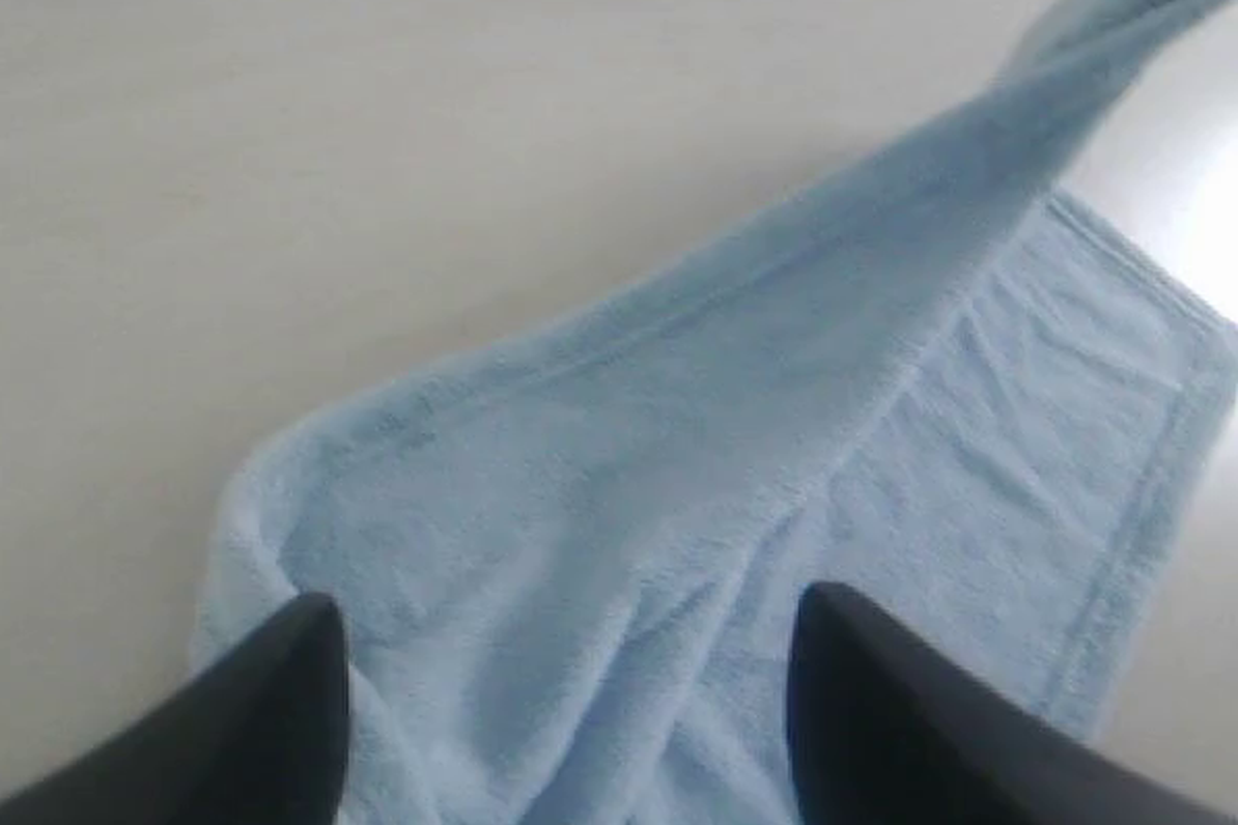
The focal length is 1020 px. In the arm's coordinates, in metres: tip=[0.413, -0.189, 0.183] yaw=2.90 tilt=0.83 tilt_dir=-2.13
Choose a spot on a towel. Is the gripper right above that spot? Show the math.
Towel: at (921, 388)
Spot straight below the gripper: (358, 816)
Gap right in the image ≈ 0.216 m
Gap up in the image ≈ 0.170 m
Image right, in the arm's axes = (cos(yaw), sin(yaw)) = (cos(2.90), sin(2.90)) = (-0.971, 0.239)
Image up, in the arm's axes = (-sin(yaw), cos(yaw)) = (-0.239, -0.971)
Move = gap right × image right + gap up × image up = 0.216 × (-0.971, 0.239) + 0.170 × (-0.239, -0.971) = (-0.250, -0.113) m
Goal = tip + move = (0.413, -0.189) + (-0.250, -0.113) = (0.163, -0.302) m
Distance to move = √((-0.250)² + (-0.113)²) = 0.274 m
Lined up (within 0.02 m)? 0.274 ≥ 0.02, so no
